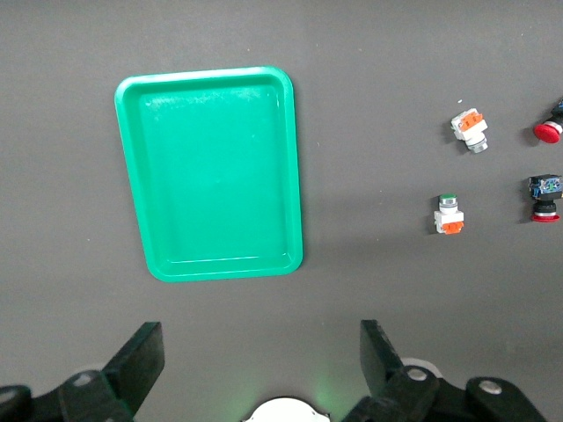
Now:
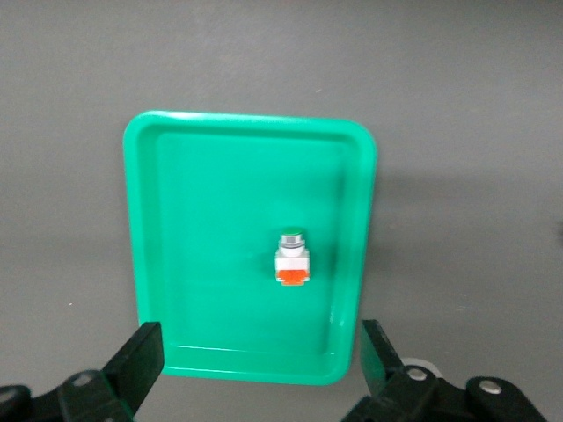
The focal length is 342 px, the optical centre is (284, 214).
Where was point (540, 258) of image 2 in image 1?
[430, 154]
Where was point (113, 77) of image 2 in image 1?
[101, 58]
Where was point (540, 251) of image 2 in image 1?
[429, 148]
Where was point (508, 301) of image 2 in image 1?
[415, 191]
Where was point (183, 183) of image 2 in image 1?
[162, 131]
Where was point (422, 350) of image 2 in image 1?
[360, 240]
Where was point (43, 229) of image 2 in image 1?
[61, 181]
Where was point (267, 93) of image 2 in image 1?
[213, 56]
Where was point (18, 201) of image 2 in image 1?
[41, 162]
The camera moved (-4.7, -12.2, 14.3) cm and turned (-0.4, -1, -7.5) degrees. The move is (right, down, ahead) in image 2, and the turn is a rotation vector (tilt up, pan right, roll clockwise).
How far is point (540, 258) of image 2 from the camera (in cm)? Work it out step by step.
Same point in image 1: (430, 154)
Lens distortion: small
Corrected for the turn = (430, 154) rotated by (0.4, 1, 7.5) degrees = (444, 171)
Parallax in x = 444 - 540 = -96 px
Pixels from centre = 444 - 284 = 160 px
Depth = (focal length × move right - pixels from centre × move ahead) / parallax = (342 × (-4.7) - 160 × 14.3) / (-96) = (-1607.4 - 2288) / (-96) = -3895.4 / (-96) = 40.6 cm
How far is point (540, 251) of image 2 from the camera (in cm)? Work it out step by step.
Same point in image 1: (429, 148)
Lens distortion: small
Corrected for the turn = (429, 148) rotated by (0.4, 1, 7.5) degrees = (444, 165)
Parallax in x = 444 - 540 = -96 px
Pixels from centre = 444 - 284 = 160 px
Depth = (focal length × move right - pixels from centre × move ahead) / parallax = (342 × (-4.7) - 160 × 14.3) / (-96) = (-1607.4 - 2288) / (-96) = -3895.4 / (-96) = 40.6 cm
